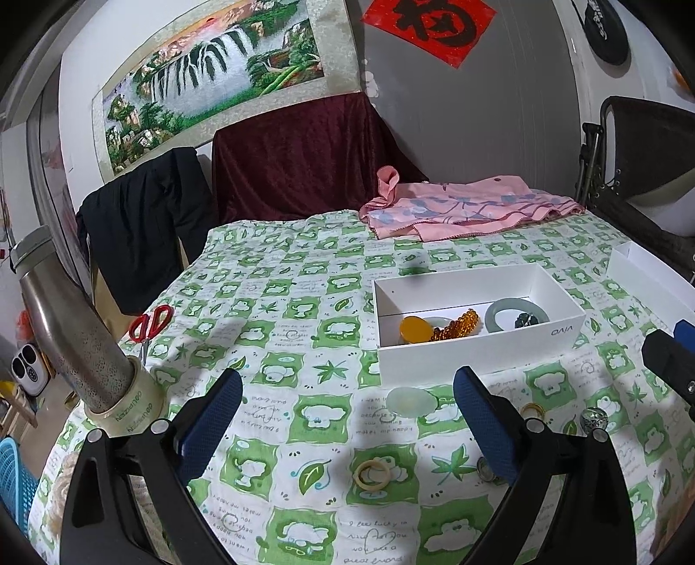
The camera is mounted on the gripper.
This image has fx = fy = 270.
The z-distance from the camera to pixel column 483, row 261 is 13.3 inches.
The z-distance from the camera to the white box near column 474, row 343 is 6.9 inches.
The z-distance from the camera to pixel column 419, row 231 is 16.1 inches.
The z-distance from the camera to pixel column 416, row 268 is 13.8 inches.
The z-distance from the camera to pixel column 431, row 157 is 28.1 inches.
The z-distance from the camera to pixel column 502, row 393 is 6.8 inches.
